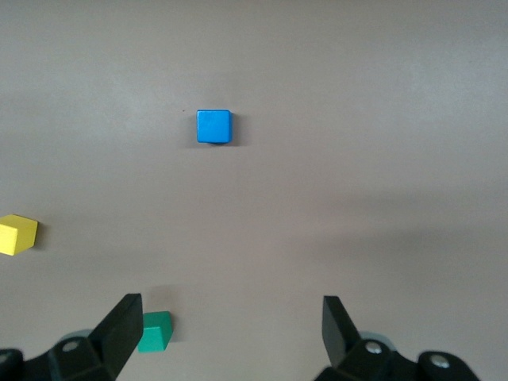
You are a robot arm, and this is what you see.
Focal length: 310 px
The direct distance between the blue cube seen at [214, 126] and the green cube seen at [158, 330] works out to 36.3 cm.
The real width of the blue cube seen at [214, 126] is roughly 5.3 cm.
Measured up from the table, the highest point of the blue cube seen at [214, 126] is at 5.3 cm.
